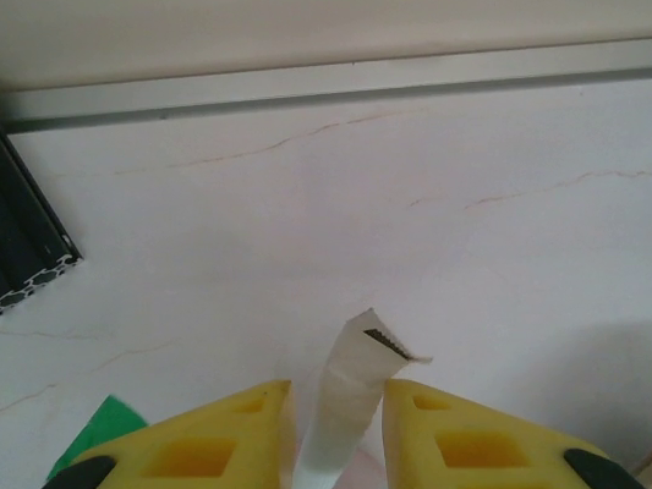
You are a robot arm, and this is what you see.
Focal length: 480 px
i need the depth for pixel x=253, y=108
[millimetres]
304 mm
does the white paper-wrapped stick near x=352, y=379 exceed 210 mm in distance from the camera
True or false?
false
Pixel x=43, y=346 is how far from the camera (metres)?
0.270 m
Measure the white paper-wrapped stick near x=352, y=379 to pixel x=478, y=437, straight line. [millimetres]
28 mm
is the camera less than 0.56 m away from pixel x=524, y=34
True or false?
true
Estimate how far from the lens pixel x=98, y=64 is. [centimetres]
30.2 cm
